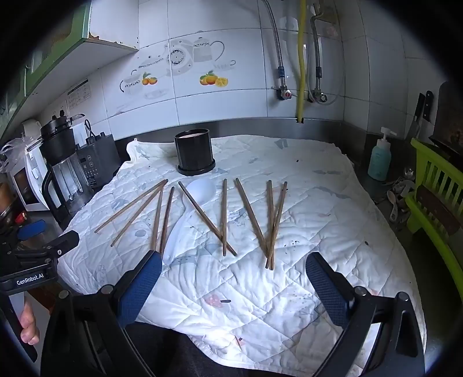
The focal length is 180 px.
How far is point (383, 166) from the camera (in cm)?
38.1
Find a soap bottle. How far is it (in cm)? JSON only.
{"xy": [380, 160], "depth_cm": 38.4}
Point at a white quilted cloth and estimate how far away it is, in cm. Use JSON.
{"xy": [246, 314], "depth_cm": 21.1}
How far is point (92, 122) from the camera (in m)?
0.570
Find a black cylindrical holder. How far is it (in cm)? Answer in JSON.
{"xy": [193, 146], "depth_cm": 44.7}
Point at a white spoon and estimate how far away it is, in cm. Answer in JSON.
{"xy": [201, 189], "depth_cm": 39.4}
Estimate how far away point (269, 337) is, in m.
0.202
